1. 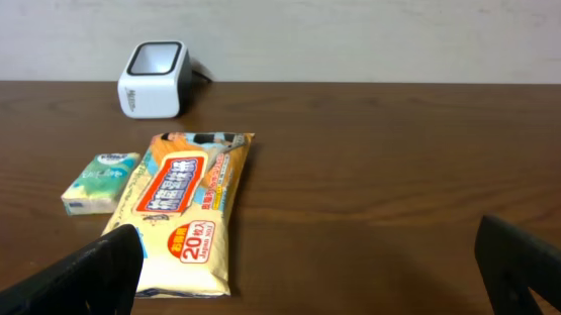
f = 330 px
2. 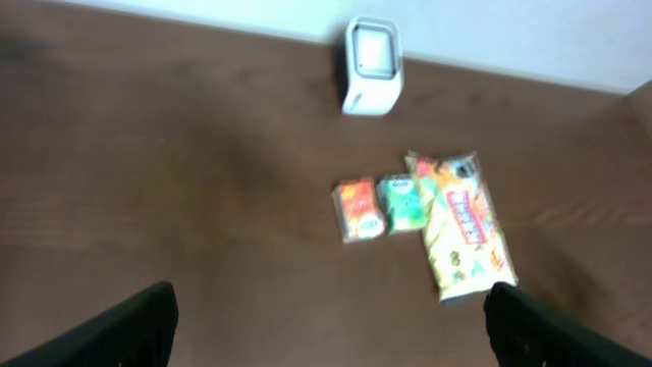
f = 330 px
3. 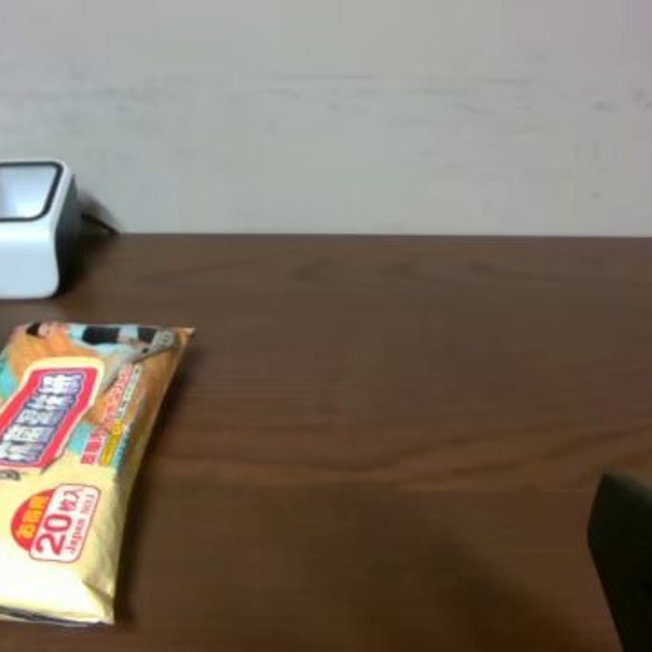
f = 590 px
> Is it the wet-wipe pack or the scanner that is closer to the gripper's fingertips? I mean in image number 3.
the wet-wipe pack
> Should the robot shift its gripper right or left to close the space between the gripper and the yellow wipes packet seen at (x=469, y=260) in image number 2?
right
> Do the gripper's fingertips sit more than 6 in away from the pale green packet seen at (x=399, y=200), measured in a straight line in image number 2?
yes
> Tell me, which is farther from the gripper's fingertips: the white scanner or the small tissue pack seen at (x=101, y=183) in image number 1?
the white scanner
